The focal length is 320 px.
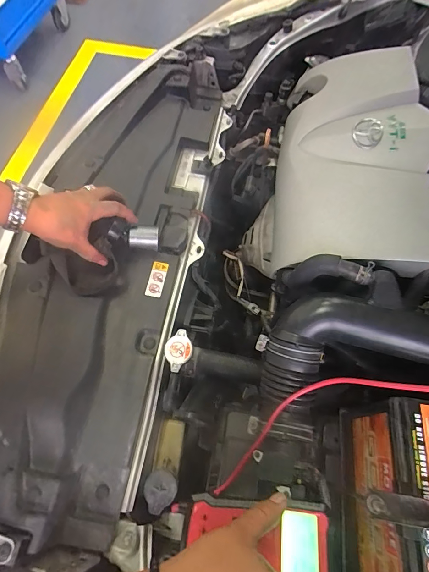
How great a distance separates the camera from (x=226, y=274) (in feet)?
2.661

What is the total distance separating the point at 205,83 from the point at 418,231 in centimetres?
62.7

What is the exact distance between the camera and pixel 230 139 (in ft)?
2.933

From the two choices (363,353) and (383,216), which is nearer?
(383,216)

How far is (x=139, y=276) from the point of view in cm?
55.2

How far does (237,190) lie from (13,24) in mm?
1823

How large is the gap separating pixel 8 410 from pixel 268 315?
1.484 feet

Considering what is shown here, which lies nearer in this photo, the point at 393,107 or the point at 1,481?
the point at 1,481

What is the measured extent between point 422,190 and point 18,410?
0.621 meters

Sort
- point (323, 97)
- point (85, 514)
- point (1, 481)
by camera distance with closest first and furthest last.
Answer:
1. point (1, 481)
2. point (85, 514)
3. point (323, 97)

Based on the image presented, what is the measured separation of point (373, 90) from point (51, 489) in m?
0.757

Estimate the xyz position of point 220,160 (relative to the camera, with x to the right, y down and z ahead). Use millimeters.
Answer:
(14, -281, 710)

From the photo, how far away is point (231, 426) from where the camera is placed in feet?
1.678

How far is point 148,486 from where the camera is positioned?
1.404 feet

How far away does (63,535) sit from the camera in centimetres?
42.0

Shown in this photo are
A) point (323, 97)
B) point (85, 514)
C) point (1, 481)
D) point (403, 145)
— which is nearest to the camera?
point (1, 481)

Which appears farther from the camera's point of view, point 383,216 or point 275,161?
point 275,161

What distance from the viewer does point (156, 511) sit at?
16.40 inches

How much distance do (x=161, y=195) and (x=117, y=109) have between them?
240 mm

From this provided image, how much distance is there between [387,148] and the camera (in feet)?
1.603

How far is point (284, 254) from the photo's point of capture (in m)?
0.484

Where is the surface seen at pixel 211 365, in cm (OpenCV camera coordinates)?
(-0.3, 12.7, 52.4)

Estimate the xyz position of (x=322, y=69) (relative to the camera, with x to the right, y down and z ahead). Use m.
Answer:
(0.221, -0.442, 0.640)
